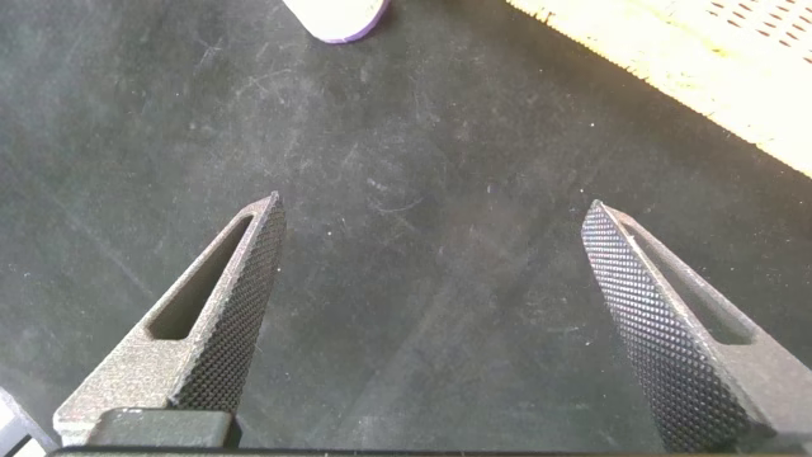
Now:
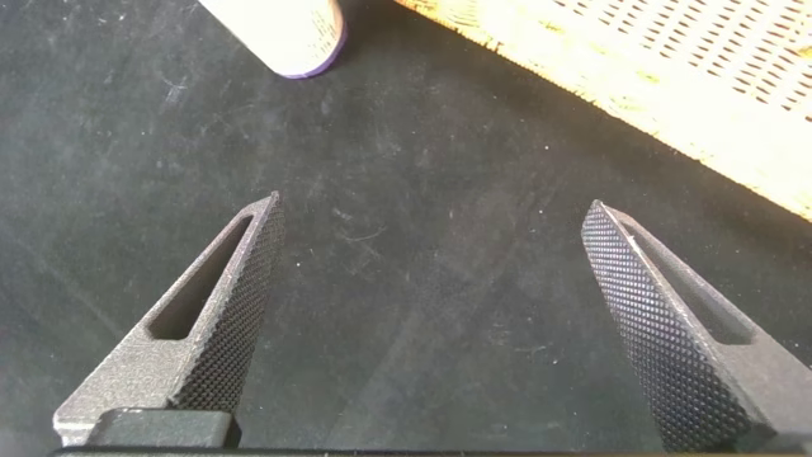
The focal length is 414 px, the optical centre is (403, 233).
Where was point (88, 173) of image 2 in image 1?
[121, 132]
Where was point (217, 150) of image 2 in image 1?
[252, 114]
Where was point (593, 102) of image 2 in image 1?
[645, 79]
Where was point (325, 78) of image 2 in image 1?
[365, 44]
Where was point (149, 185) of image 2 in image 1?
[182, 148]
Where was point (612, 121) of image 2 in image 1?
[664, 99]
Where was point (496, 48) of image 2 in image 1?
[546, 19]
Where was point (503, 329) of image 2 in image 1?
[535, 308]
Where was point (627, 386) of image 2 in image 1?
hidden
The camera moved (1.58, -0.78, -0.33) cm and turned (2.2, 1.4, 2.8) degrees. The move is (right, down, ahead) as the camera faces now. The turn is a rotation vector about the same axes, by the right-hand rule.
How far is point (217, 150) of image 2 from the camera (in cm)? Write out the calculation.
Same point in image 1: (252, 114)
Lens distortion: small
With the camera's turn undone = (252, 114) rotated by (-2.2, -1.4, -2.8) degrees = (237, 138)
Parallax in x = 237 - 217 = 20 px
Pixels from centre = 237 - 403 = -166 px
Depth = (focal length * move right - pixels from centre * move ahead) / parallax = (414 * 1.58 - (-166) * (-0.33)) / 20 = (654.12 - 54.78) / 20 = 599.34 / 20 = 30.0 cm
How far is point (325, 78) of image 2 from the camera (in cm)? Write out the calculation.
Same point in image 1: (365, 44)
Lens distortion: small
With the camera's turn undone = (365, 44) rotated by (-2.2, -1.4, -2.8) degrees = (347, 65)
Parallax in x = 347 - 325 = 22 px
Pixels from centre = 347 - 403 = -56 px
Depth = (focal length * move right - pixels from centre * move ahead) / parallax = (414 * 1.58 - (-56) * (-0.33)) / 22 = (654.12 - 18.48) / 22 = 635.64 / 22 = 28.9 cm
